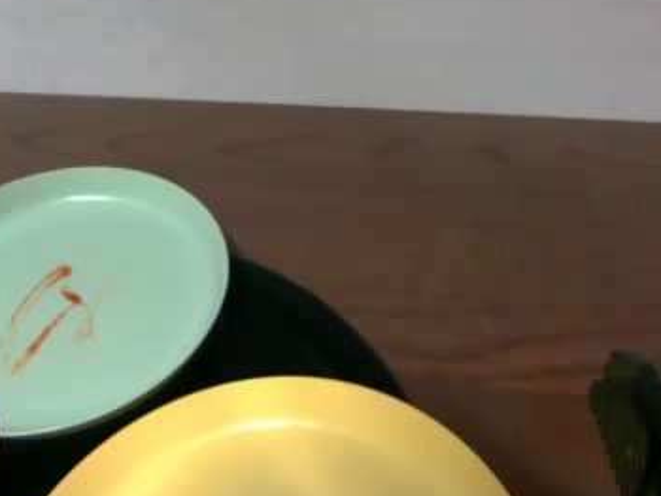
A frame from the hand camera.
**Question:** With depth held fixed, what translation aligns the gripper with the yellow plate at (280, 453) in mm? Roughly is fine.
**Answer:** 0 millimeters to the right; 137 millimeters down

